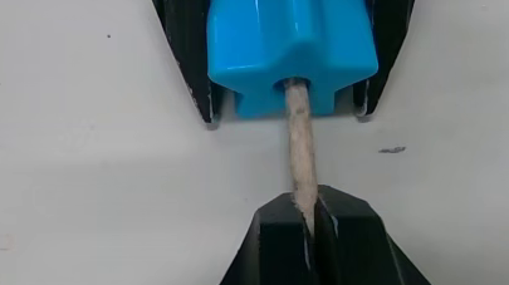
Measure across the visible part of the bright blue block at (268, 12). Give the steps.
True size ~ 3.1 cm
Edge pixels: (209, 15), (366, 9)
Apparent size = sqrt((366 - 209)**2 + (15 - 9)**2) = 157 px
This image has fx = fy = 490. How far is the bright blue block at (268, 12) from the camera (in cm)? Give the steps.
Distance from the camera = focal length * true size / apparent size = 490 * 3.1 / 157 = 9.7 cm
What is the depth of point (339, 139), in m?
0.11
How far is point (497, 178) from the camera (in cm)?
10.7
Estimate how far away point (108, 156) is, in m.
0.11
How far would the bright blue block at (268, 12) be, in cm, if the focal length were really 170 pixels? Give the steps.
Distance from the camera = focal length * true size / apparent size = 170 * 3.1 / 157 = 3.4 cm
